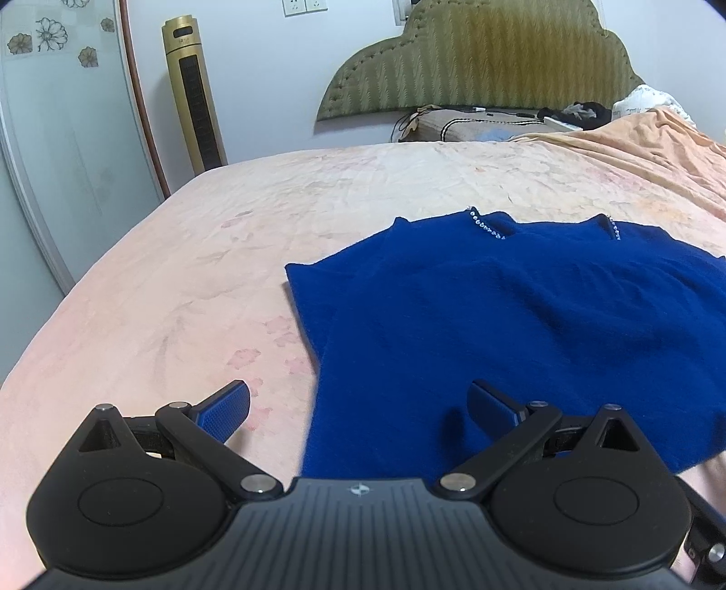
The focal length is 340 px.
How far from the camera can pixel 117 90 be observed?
2.849 feet

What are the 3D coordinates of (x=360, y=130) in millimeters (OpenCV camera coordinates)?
(8, -715, 1312)

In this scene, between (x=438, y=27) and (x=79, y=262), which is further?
(x=438, y=27)

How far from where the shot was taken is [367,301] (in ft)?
0.741

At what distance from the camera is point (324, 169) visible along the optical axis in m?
0.540

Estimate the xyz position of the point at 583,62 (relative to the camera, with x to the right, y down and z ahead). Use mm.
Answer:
(1152, -1214, 1126)

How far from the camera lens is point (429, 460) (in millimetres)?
146

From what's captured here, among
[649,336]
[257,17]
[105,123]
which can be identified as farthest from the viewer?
[257,17]

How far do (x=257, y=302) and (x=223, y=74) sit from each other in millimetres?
1301

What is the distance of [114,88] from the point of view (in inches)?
33.30

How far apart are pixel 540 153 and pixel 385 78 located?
897mm

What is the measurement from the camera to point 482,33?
1.055 meters

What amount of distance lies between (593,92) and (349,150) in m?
1.616

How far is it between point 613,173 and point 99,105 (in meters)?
1.463

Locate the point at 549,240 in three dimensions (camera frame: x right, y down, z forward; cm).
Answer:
(17.9, -5.6, 28.0)

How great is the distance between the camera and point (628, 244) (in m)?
0.267

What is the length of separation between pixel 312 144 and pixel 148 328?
126.5 cm

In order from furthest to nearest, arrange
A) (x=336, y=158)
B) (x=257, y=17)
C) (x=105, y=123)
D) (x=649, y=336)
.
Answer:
(x=257, y=17) > (x=105, y=123) > (x=336, y=158) > (x=649, y=336)

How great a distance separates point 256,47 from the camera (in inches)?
40.78

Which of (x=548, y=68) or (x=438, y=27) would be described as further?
(x=548, y=68)

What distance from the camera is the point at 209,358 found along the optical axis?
0.732 ft

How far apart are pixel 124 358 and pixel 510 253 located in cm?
33.4

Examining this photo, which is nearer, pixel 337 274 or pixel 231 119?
pixel 337 274
